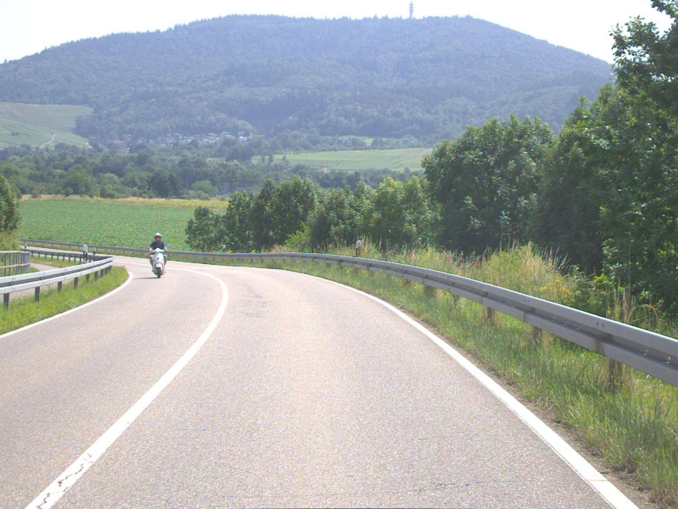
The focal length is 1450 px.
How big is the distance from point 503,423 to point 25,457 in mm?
3640

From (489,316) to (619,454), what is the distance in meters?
10.6

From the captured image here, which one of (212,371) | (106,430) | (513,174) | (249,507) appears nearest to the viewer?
(249,507)

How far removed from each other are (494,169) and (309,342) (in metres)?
28.8

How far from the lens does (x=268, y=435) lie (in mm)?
10574

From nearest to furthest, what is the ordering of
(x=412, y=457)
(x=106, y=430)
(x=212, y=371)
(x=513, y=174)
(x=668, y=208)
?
(x=412, y=457) < (x=106, y=430) < (x=212, y=371) < (x=668, y=208) < (x=513, y=174)

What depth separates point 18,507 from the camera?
7844 mm

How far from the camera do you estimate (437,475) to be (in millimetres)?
8804

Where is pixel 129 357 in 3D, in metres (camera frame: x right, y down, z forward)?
(-2.53, 1.23, 17.57)

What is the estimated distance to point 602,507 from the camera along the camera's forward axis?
7.79 meters

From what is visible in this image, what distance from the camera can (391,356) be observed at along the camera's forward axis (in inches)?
672

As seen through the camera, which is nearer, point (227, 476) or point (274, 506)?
point (274, 506)

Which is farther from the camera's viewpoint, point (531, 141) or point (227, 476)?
point (531, 141)

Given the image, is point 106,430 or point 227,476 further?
point 106,430

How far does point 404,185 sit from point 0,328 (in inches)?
1715

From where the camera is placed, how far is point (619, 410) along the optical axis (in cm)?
1050

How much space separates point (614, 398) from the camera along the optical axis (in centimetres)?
1151

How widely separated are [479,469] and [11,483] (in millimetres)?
2824

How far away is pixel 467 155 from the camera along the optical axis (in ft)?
159

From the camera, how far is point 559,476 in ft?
28.4

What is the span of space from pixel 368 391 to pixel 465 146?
3555 centimetres

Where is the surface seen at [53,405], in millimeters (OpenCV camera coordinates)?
(-2469, 1293, 12579)

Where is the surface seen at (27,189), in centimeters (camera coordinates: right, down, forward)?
(-1703, -350, 7947)
